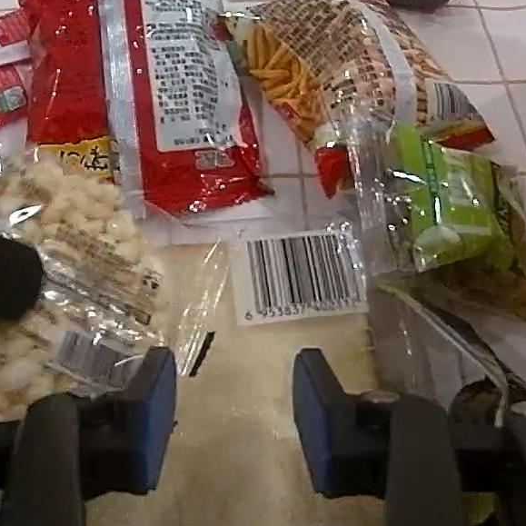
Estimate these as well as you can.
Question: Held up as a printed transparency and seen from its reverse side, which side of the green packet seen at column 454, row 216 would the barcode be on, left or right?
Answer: Right

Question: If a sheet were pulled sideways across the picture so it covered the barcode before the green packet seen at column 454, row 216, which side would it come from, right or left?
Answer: Left

